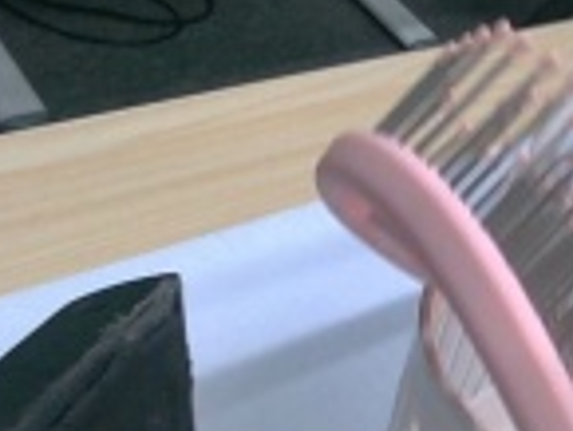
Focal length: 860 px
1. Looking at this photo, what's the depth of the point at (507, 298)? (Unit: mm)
around 105 millimetres
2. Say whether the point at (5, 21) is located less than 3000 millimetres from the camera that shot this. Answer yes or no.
yes
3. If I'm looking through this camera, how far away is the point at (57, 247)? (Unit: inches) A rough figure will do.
around 13 inches
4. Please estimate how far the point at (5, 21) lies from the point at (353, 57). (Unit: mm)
around 592 millimetres
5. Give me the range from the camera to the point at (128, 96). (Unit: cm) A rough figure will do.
around 149 centimetres
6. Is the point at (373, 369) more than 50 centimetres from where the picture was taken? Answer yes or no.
no
